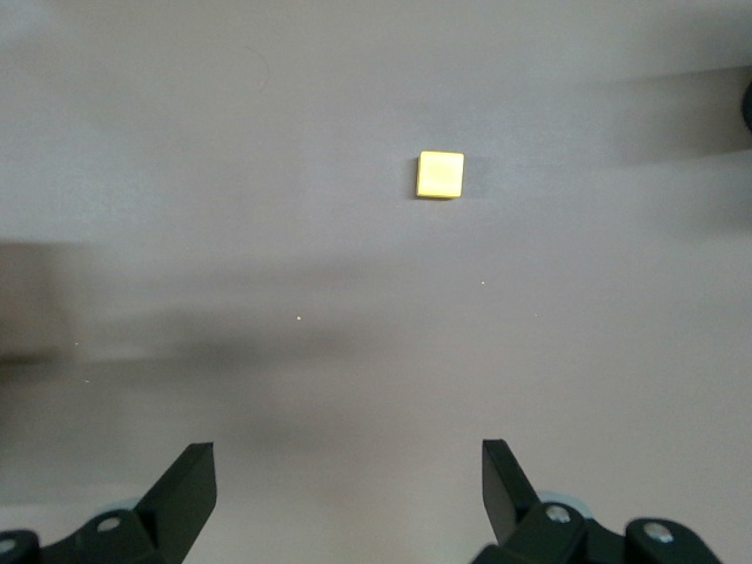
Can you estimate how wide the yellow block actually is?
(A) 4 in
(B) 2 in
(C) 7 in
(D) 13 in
B
